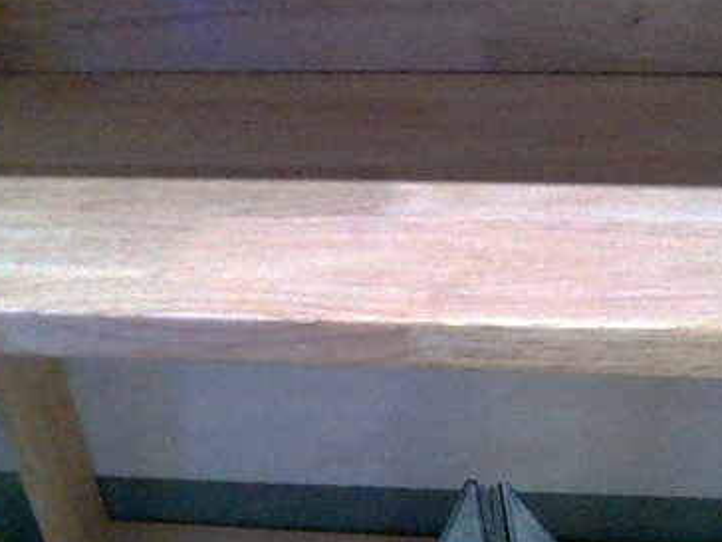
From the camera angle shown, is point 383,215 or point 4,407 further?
point 4,407

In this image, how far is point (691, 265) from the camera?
0.253 m

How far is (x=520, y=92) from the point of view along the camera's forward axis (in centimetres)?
44.0

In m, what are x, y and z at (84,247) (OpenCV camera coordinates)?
(-0.097, -0.008, 0.288)

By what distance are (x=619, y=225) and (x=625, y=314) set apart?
0.213ft

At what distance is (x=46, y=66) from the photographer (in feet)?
1.681

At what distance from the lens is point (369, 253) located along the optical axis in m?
0.271

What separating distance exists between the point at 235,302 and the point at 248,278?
0.050 ft

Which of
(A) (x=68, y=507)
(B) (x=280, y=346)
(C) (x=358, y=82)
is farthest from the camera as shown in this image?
(A) (x=68, y=507)

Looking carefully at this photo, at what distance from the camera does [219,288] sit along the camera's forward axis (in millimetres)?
255

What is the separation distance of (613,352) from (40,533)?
658 millimetres

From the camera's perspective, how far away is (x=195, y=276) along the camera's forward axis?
26.3cm

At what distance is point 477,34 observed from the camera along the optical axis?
18.43 inches

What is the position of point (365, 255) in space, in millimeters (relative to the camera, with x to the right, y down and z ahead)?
(2, -5, 270)

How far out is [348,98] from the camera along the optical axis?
1.453 feet

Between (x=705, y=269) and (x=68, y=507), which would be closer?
(x=705, y=269)

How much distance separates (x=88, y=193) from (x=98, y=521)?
0.484m

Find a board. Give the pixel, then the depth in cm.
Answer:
(417, 274), 25.6 cm
